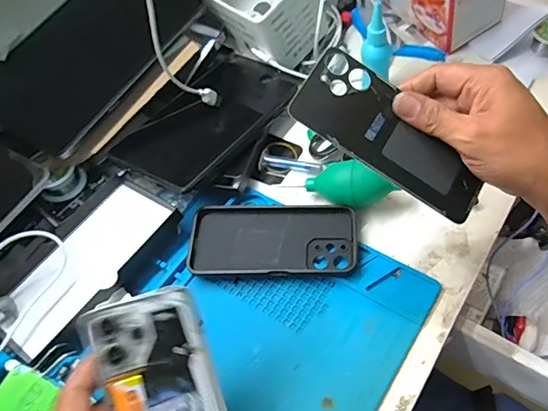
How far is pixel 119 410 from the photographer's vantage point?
1.024 ft

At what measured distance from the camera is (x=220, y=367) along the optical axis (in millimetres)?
412

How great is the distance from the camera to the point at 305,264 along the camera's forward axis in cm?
44.3

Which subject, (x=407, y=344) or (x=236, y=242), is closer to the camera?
(x=407, y=344)

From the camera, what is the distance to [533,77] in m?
0.559

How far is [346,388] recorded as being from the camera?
0.377 m

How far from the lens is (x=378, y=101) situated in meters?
0.352

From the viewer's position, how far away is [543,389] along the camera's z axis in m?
0.395

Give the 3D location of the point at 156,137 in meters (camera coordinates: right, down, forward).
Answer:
(-0.141, -0.081, 0.586)

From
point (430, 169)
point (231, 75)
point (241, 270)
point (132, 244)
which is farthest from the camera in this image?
point (231, 75)

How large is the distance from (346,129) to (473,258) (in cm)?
20.7

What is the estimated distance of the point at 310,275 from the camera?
440mm

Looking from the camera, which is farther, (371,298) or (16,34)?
(16,34)

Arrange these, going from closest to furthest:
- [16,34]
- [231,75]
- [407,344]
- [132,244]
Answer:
[407,344] → [132,244] → [16,34] → [231,75]

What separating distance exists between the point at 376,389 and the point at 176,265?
0.238 m

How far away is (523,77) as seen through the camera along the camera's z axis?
574 mm

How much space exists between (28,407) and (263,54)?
455 millimetres

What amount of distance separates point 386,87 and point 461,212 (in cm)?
11.8

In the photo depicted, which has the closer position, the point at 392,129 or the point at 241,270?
the point at 392,129

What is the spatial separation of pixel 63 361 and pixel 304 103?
320 millimetres

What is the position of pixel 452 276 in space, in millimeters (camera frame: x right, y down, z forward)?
(181, 72, 421)

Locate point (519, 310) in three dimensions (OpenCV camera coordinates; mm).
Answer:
(268, 115, 440)

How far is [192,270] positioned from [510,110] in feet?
1.050
